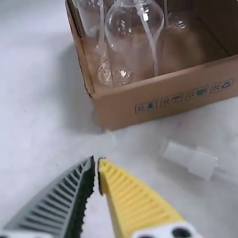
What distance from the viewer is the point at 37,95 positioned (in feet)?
1.056

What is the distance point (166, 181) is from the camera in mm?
235

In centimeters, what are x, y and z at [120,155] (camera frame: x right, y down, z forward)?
(0.1, 4.2, 25.6)

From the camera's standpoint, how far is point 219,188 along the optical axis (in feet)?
0.740

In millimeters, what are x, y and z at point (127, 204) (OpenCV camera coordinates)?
(4, 36, 95)

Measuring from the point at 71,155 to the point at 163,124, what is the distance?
0.116 meters

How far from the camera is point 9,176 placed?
0.846 ft

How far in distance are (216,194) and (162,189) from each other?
2.01 inches

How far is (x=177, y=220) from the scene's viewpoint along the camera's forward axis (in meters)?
0.085

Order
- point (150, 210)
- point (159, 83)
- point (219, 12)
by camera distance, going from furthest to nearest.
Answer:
point (219, 12)
point (159, 83)
point (150, 210)

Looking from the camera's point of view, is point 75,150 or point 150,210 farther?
point 75,150

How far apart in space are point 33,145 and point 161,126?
16.0 centimetres

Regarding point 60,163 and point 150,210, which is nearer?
point 150,210

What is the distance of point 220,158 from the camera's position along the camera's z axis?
24.1 centimetres

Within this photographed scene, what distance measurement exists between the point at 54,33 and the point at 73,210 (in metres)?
0.372

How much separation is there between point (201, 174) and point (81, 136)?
142 mm

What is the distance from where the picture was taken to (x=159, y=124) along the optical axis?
27.3 cm

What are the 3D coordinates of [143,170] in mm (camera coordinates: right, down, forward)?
(27, 56, 244)

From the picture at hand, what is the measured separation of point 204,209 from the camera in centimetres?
21.9

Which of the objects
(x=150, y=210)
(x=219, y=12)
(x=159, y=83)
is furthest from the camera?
(x=219, y=12)

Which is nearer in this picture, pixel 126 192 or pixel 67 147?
pixel 126 192

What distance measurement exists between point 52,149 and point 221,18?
11.16 inches

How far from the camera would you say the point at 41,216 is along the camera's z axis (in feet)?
0.283
